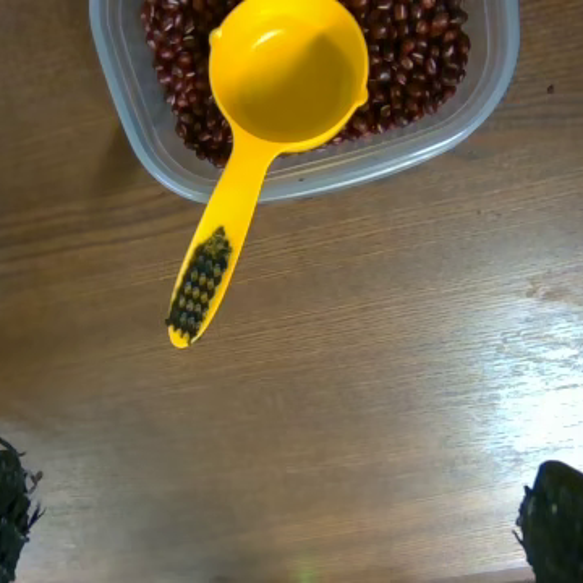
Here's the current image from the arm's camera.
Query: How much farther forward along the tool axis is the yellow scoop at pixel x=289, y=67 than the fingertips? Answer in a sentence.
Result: The approach depth from the fingertips to the yellow scoop at pixel x=289, y=67 is about 6.6in.
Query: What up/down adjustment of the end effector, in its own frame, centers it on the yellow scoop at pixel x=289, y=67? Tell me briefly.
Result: It's 2.6in up.
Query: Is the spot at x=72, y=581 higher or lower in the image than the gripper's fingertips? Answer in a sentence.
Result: In the image, the spot at x=72, y=581 appears lower than the gripper's fingertips.
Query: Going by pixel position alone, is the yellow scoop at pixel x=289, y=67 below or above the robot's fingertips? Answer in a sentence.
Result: In the picture, the yellow scoop at pixel x=289, y=67 is above the robot's fingertips.
